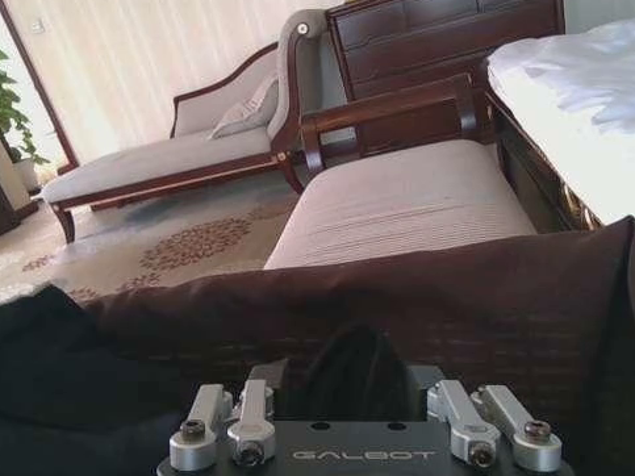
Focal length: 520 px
1. From the viewpoint of this shot, is the surface at <15, 92> under 2.1 metres away?
No.
2. hey which is further back, the surface at <179, 76> or the surface at <94, 274>
Use a full sentence.
Of the surface at <179, 76> and the surface at <94, 274>, the camera is farther from the surface at <179, 76>.
3. The surface at <254, 211> — depth? Use a full sentence.
In this image, the depth of the surface at <254, 211> is roughly 2.85 metres.
4. Farther one, the surface at <234, 75> or the surface at <508, 122>? Use a full sentence.
Between the surface at <234, 75> and the surface at <508, 122>, the object deeper in the scene is the surface at <234, 75>.
5. What is the distance between the camera and the surface at <0, 187>? Use a full sentence.
The depth of the surface at <0, 187> is 4.05 metres.
6. Let me check the distance from the surface at <508, 122> to the surface at <254, 211>. Use a full sentence.
The distance of the surface at <508, 122> from the surface at <254, 211> is about 1.71 metres.
